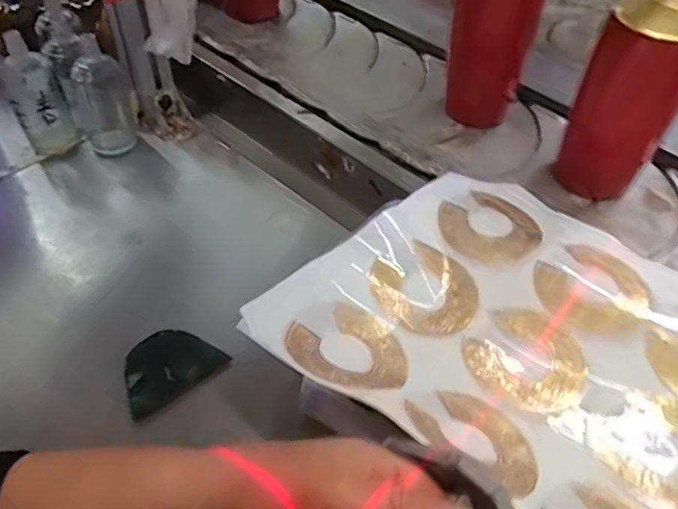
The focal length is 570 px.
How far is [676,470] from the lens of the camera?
1.184 ft

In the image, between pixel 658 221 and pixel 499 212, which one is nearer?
pixel 499 212

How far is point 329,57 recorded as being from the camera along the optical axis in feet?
2.363

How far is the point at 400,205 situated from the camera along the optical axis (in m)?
0.492

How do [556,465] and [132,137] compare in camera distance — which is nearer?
[556,465]

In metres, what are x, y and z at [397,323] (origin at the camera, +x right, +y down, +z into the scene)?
(0.042, 0.051, 0.422)

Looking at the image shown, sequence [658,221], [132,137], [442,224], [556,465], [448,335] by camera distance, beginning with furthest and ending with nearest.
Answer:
[132,137] → [658,221] → [442,224] → [448,335] → [556,465]

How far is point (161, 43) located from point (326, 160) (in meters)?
0.215

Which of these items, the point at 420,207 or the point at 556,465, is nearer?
the point at 556,465

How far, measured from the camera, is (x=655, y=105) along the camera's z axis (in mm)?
491

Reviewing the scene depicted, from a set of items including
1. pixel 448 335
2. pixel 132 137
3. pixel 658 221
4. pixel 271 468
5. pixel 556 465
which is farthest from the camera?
pixel 132 137

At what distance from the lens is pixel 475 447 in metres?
0.342

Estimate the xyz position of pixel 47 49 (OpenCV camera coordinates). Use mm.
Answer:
(-303, -213, 580)

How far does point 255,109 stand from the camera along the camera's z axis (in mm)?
647

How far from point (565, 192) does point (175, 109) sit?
42.4 cm

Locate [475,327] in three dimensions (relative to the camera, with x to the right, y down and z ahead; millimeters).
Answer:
(101, 55, 433)

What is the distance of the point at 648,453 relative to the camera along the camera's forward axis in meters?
0.368

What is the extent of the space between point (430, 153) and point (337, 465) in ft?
1.370

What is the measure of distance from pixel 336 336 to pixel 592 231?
24.5 cm

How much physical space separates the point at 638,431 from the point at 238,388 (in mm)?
469

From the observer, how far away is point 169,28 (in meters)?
0.460

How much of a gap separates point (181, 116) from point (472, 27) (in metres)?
0.325

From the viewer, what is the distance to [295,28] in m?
0.765
